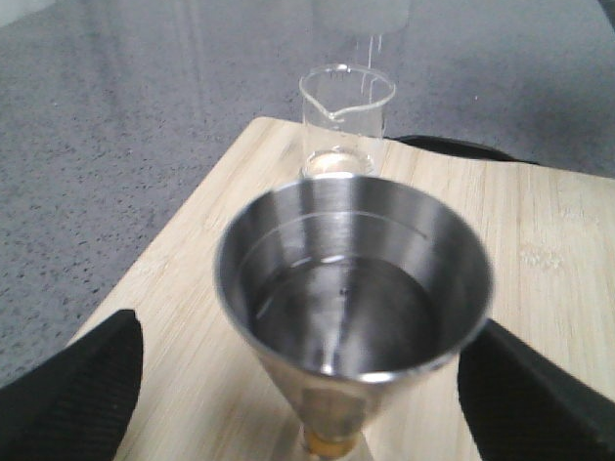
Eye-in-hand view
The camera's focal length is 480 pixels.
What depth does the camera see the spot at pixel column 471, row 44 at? Around 19 inches.
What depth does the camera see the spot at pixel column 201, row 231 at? Around 10 inches.
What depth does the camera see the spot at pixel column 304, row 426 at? Around 5 inches.
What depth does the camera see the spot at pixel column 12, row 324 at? Around 9 inches.
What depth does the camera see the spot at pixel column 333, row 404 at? Around 3 inches.
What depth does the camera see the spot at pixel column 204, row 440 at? Around 7 inches.
